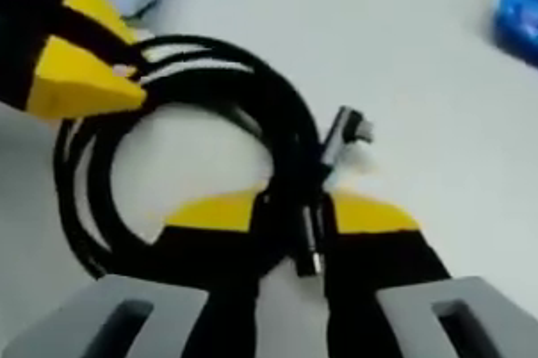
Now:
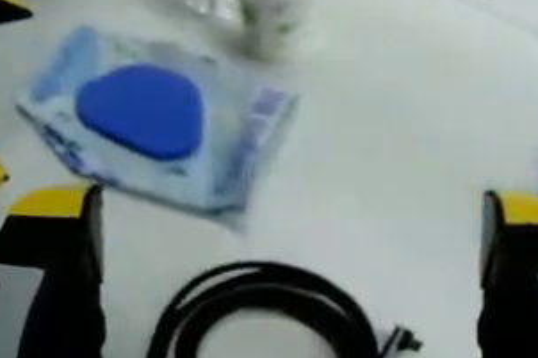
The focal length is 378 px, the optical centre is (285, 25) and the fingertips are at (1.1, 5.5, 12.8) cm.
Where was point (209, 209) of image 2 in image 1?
[135, 14]
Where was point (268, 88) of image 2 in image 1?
out of view
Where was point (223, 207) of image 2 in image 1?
[145, 7]
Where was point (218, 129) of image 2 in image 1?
out of view
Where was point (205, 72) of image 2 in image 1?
out of view
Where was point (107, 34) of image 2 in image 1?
out of view
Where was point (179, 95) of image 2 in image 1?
out of view
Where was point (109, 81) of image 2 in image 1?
out of view
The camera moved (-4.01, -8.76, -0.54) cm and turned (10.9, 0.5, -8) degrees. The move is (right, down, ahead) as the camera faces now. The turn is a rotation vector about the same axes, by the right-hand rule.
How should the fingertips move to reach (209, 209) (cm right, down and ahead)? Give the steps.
In image 1: (135, 14)
Lens distortion: too large to triangulate
Estimated depth ≈ 19.8 cm
Right of the camera ≈ -4.4 cm
Down from the camera ≈ 10.7 cm
From the fingertips = (right, down, depth) − fingertips = (-4.4, 10.7, 19.8) − (1.1, 5.5, 12.8) = (-5.5, 5.2, 7.0) cm
Between the fingers? no
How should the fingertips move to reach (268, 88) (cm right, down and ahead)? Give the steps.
In image 1: out of view, so can't triangulate
Estimated depth ≈ 26.9 cm
Right of the camera = (x − centre x) × depth ÷ focal length = (268 − 285) × 26.9 ÷ 378 = -1.2 cm
Down from the camera = (y − centre y) × depth ÷ focal length = (88 − 25) × 26.9 ÷ 378 = 4.5 cm
From the fingertips = (right, down, depth) − fingertips = (-1.2, 4.5, 26.9) − (1.1, 5.5, 12.8) = (-2.3, -1.0, 14.1) cm
Between the fingers? no
